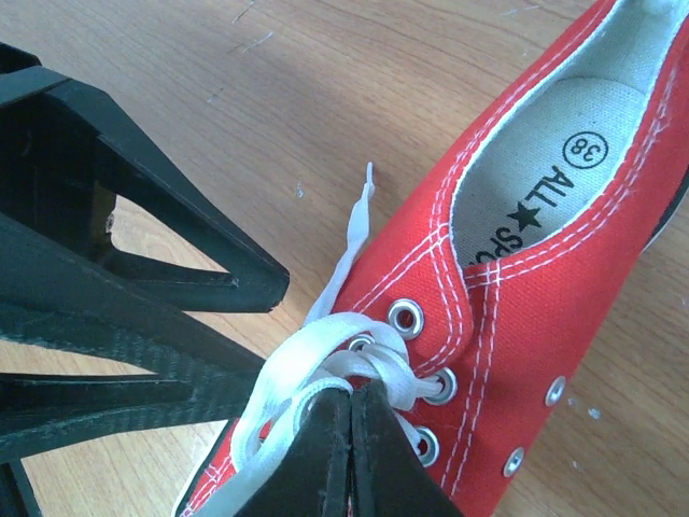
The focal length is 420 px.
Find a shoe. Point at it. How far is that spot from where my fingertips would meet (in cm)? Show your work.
Where the fingertips would meet: at (349, 407), depth ≈ 9.5 cm
Shoe: at (498, 269), depth ≈ 9.7 cm
Forward = object depth - fingertip depth = 9.7 - 9.5 = 0.2 cm
Right of the fingertips ≈ 3.4 cm
Down from the fingertips ≈ -3.1 cm
Straight-line distance = sqrt(forward^2 + right^2 + down^2) = sqrt(0.2^2 + 3.4^2 + (-3.1)^2) = 4.6 cm
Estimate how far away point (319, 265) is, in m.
0.184
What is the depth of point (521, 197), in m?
0.114
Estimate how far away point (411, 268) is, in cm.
9.9
